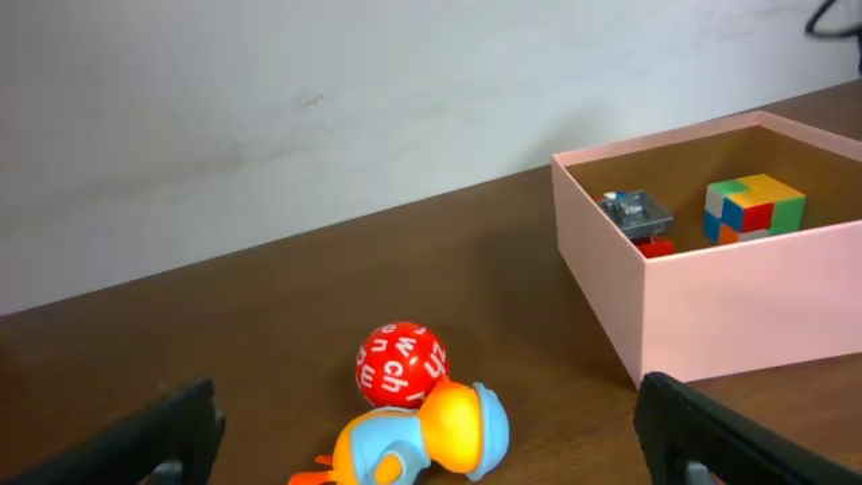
[request] If the photo is trimmed a little at a time from the bottom, which of the ball or the multicoloured cube at x=756, y=208 gets cut off first? Answer in JSON.
[reply] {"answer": "the ball"}
[request] If you had to point to where the multicoloured cube at x=756, y=208 isn't, would you point left or right of centre? Answer in JSON.
[reply] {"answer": "left"}
[request] Reading the image from its top edge downward, does the multicoloured cube at x=756, y=208 come before the ball? Answer in JSON.
[reply] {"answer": "yes"}
[request] If I put my fingers on the right side of the multicoloured cube at x=756, y=208, from the camera's view, are they between the multicoloured cube at x=756, y=208 and the ball? Answer in JSON.
[reply] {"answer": "no"}
